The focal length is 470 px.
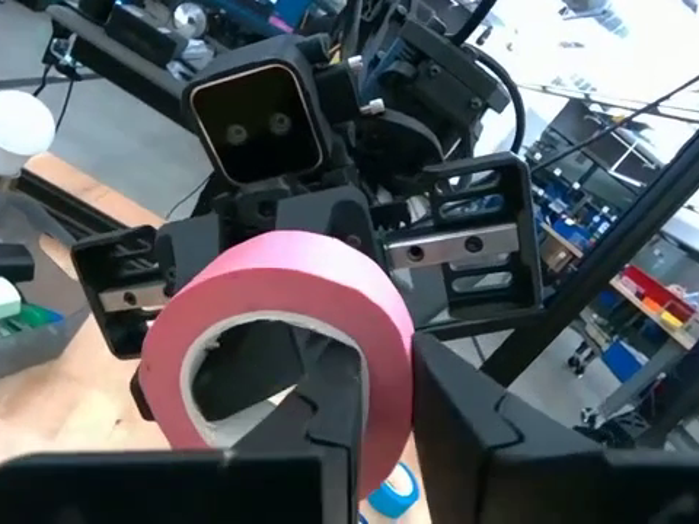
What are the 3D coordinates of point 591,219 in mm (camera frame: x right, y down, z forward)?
(2459, -436, 4839)

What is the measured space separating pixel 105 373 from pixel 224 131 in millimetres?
328

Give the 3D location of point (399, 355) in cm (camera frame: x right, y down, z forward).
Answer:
(1.0, 1.9, 9.4)

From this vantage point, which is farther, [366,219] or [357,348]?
[366,219]

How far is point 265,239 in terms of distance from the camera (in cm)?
10.6

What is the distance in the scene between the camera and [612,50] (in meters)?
3.948

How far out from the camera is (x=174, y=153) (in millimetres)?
3226

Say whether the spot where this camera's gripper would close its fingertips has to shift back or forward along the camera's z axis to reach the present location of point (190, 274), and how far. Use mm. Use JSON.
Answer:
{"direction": "forward", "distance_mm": 47}

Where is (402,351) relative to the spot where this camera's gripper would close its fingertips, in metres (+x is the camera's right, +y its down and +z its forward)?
(0.003, -0.002, -0.016)

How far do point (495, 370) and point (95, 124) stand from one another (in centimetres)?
300.4

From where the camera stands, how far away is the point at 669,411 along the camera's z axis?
0.661m

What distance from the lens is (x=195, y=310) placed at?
0.095m

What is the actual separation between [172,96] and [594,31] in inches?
168.52

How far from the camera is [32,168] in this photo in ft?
1.924

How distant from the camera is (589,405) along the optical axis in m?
4.060

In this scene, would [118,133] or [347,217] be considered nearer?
[347,217]

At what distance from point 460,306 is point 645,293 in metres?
4.443

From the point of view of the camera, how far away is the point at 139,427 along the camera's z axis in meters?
0.390

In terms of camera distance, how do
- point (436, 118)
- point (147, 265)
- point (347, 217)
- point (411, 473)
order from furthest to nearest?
point (411, 473) > point (436, 118) > point (147, 265) > point (347, 217)

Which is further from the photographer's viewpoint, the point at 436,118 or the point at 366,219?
the point at 436,118

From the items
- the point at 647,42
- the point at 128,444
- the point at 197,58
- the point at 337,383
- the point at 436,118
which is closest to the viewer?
the point at 337,383

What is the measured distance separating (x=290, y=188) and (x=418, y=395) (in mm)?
115

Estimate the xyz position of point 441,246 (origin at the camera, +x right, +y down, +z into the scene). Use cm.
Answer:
(3.2, -0.5, 16.6)

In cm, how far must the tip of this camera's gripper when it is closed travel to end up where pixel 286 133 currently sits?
10.2

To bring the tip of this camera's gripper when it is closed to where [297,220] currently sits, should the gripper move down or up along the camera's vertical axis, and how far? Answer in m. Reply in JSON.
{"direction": "up", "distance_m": 0.034}

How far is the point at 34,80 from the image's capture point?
2725mm

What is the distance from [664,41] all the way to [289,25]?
3.882 meters
